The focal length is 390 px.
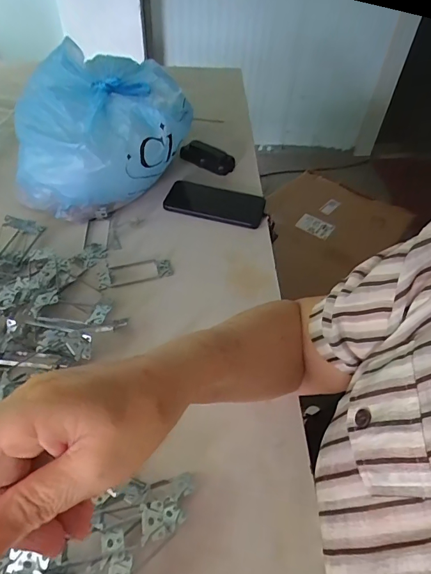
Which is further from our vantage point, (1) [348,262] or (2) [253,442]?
(1) [348,262]

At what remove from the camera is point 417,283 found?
28.3 centimetres

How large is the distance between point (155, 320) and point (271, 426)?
0.204 meters

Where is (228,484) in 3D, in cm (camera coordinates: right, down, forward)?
(1.3, 20.0, 39.7)

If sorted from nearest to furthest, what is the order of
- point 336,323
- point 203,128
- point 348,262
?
point 336,323, point 203,128, point 348,262

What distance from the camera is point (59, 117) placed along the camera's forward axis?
59.3 centimetres

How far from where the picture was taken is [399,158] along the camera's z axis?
2173 millimetres

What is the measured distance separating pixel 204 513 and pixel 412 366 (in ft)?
0.809

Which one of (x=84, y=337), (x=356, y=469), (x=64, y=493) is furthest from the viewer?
(x=84, y=337)

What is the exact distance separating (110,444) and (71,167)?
0.472 metres

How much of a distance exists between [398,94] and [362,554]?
1.870 m

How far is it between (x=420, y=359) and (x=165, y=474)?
270 millimetres

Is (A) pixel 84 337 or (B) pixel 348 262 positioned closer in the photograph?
(A) pixel 84 337

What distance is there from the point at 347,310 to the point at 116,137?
1.402 feet

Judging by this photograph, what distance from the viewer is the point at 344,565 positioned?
26.5 cm

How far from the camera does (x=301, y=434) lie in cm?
42.6

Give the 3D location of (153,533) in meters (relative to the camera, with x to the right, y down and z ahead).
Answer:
(-0.053, 0.213, 0.341)

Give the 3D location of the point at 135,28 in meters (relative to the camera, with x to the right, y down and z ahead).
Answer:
(-0.356, -1.156, 1.759)

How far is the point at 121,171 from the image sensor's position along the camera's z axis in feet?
1.945

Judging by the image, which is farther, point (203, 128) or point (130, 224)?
point (203, 128)

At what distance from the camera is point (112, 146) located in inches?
22.45

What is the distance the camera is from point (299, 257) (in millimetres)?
1254

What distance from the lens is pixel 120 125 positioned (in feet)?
1.913
